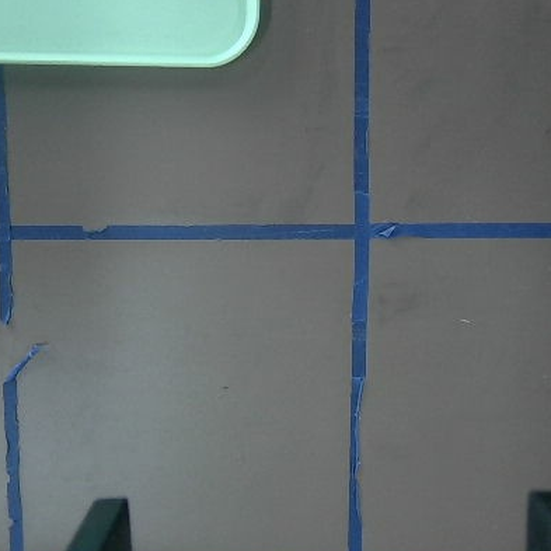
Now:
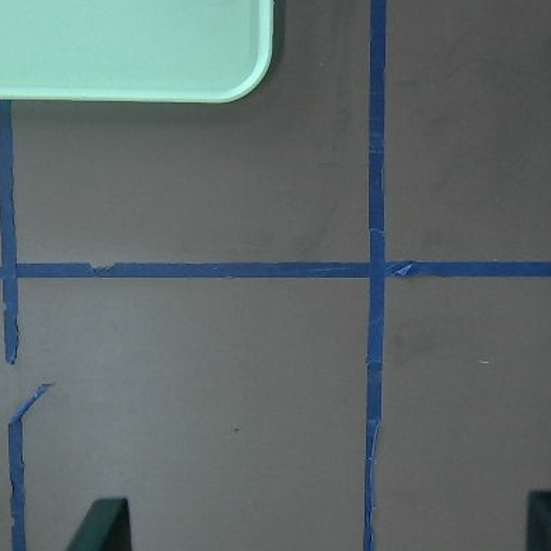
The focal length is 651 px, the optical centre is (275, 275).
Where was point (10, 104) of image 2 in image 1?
[3, 69]
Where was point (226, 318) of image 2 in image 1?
[215, 279]
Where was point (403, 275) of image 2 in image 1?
[387, 236]
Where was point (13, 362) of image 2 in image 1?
[7, 322]
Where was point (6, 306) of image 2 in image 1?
[0, 267]
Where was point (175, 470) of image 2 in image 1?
[167, 427]
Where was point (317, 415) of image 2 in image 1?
[304, 373]
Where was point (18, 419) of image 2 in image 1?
[13, 378]
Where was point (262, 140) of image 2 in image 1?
[250, 105]
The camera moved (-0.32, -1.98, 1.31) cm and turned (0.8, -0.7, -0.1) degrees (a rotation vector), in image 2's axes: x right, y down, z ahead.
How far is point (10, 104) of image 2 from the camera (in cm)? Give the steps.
Same point in image 1: (3, 69)
Lens distortion: small
Without the rotation = (3, 69) rotated by (-0.8, 0.7, 0.1) degrees = (14, 79)
Parallax in y = 79 - 104 = -25 px
Pixels from centre = 79 - 275 = -196 px
Depth = (focal length × move down - pixels from centre × move ahead) / parallax = (651 × (-1.98) - (-196) × 1.31) / (-25) = (-1288.98 - (-256.76)) / (-25) = -1032.22 / (-25) = 41.3 cm
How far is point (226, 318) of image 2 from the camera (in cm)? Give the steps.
Same point in image 1: (215, 279)
Lens distortion: small
Without the rotation = (215, 279) rotated by (-0.8, 0.7, 0.1) degrees = (223, 288)
Parallax in y = 288 - 318 = -30 px
Pixels from centre = 288 - 275 = 13 px
Depth = (focal length × move down - pixels from centre × move ahead) / parallax = (651 × (-1.98) - 13 × 1.31) / (-30) = (-1288.98 - 17.03) / (-30) = -1306.01 / (-30) = 43.5 cm
